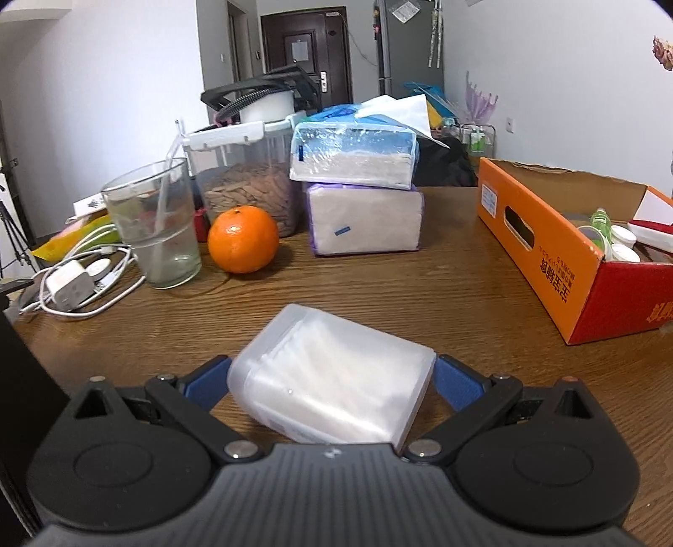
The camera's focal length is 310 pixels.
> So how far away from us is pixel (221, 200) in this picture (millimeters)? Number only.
307
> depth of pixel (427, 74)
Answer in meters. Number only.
2.302
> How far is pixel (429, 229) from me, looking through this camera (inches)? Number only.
12.8
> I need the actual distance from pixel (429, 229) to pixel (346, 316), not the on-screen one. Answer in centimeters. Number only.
15.9
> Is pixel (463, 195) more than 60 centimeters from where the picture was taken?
no
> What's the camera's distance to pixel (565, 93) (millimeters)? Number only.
896
